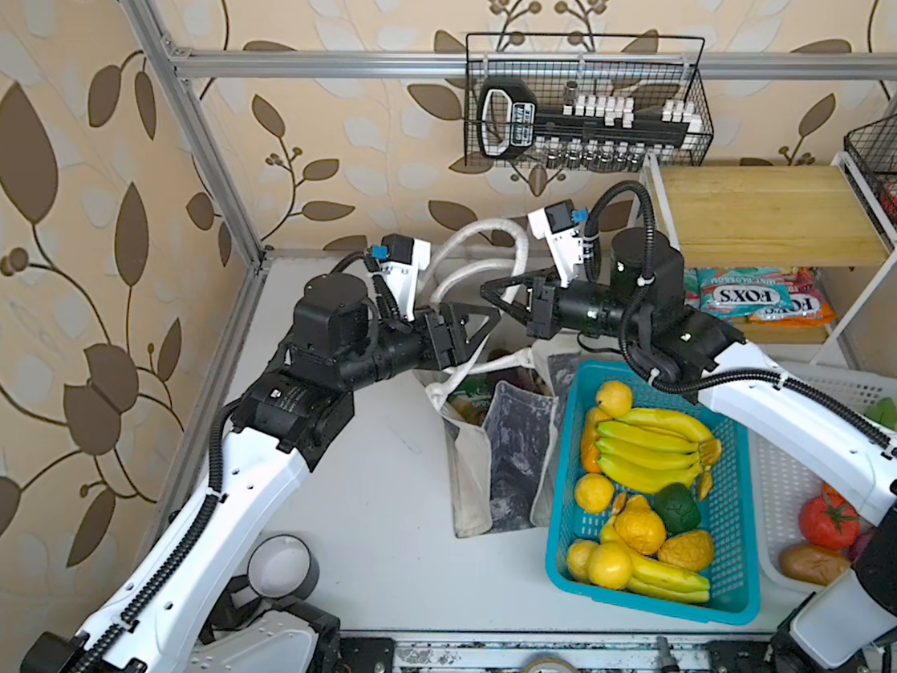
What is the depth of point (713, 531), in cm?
84.8
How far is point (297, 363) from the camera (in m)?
0.544
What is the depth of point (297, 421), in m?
0.500
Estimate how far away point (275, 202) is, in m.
1.173
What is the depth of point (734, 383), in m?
0.536
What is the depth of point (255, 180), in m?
1.129
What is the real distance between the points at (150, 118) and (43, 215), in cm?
29.6
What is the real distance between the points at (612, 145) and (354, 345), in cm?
52.7
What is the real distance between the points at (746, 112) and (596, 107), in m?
0.345
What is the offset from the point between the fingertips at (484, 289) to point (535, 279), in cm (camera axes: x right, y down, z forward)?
5.8, -0.8, -5.3
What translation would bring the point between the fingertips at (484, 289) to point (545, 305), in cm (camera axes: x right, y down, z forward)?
6.8, 2.0, -7.5
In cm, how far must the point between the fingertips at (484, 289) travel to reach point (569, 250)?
11.7
